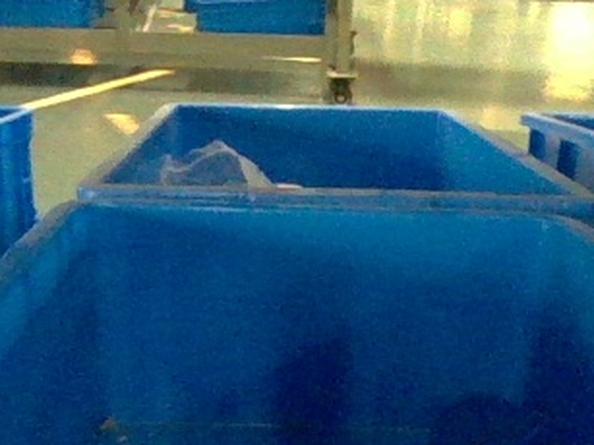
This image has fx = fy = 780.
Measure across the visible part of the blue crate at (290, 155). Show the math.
Physical size ≈ 34.1 cm
Edge pixels: (126, 149), (544, 166)
Size in the image = √((544 - 126)² + (166 - 149)²) = 418 px
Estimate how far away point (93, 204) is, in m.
0.486
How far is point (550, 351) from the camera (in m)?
0.476
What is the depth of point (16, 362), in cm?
36.0
